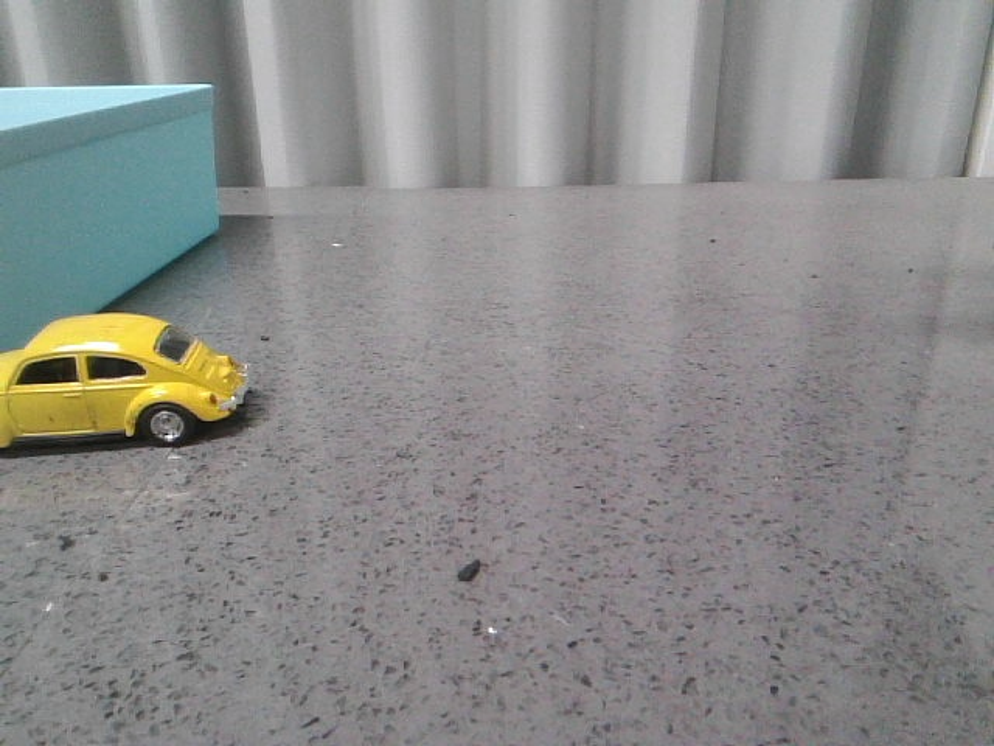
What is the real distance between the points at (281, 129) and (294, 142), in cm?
1.5
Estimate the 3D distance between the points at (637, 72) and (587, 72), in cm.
7.1
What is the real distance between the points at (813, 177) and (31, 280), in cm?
63.8
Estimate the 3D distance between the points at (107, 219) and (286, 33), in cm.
35.7
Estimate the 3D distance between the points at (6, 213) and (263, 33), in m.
0.427
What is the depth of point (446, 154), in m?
0.748
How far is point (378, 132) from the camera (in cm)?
74.4
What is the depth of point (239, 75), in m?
0.789
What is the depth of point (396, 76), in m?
0.685
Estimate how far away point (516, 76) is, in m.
0.697
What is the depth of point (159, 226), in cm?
47.2
